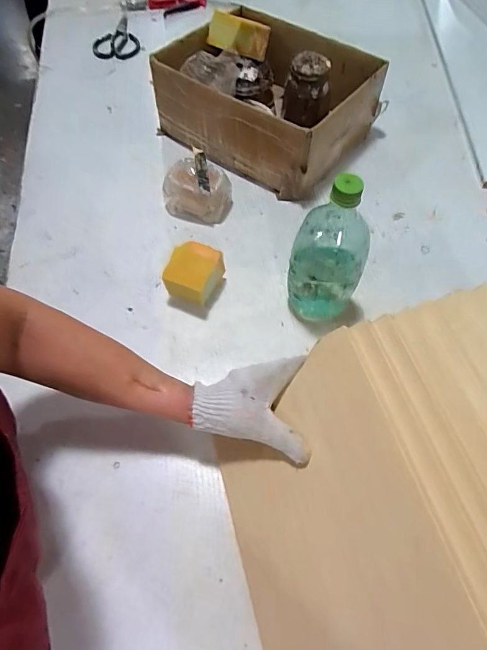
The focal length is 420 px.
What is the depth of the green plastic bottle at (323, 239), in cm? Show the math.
Edges: (355, 175), (307, 322)
Actual size ≈ 18.3 cm
Size in pixels = √((355 − 307)² + (322 − 175)²) = 155 px
Depth = focal length × actual size / size in pixels = 420 × 18.3 / 155 = 49.6 cm
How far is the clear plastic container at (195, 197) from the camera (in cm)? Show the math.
Edges: (162, 191), (231, 191)
Actual size ≈ 10.7 cm
Size in pixels = 231 − 162 = 69 px
Depth = focal length × actual size / size in pixels = 420 × 10.7 / 69 = 65.1 cm
